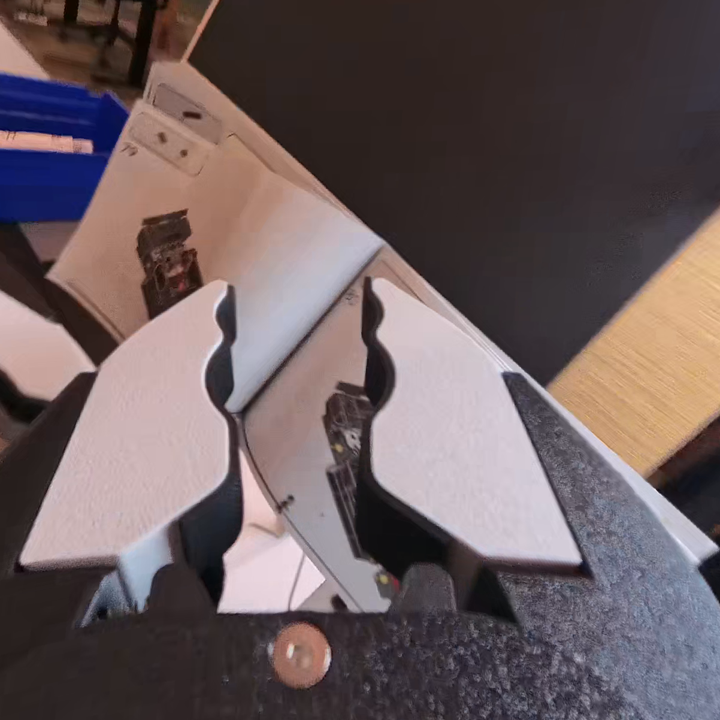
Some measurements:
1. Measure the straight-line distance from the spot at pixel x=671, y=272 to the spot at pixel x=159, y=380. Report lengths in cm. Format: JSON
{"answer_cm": 20.3}
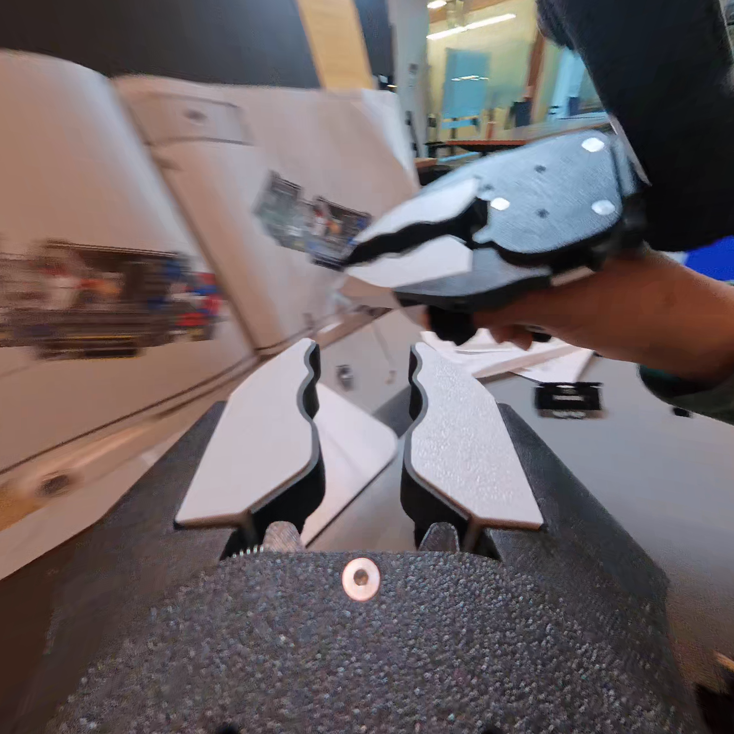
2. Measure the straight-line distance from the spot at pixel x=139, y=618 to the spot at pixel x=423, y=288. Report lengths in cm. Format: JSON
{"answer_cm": 14.5}
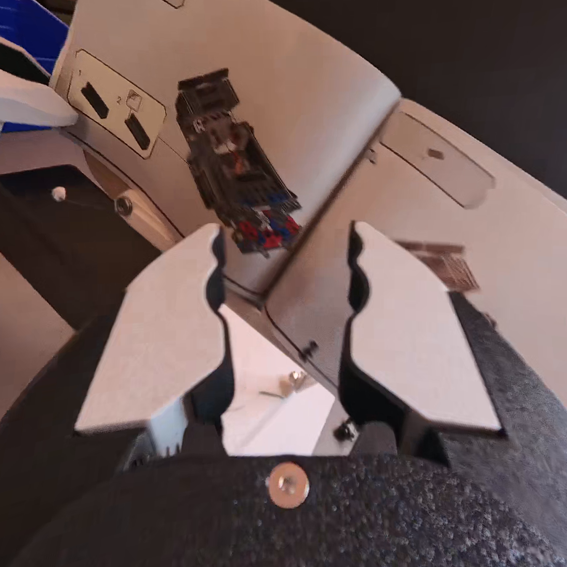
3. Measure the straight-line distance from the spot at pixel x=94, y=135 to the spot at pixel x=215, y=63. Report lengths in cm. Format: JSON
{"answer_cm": 9.4}
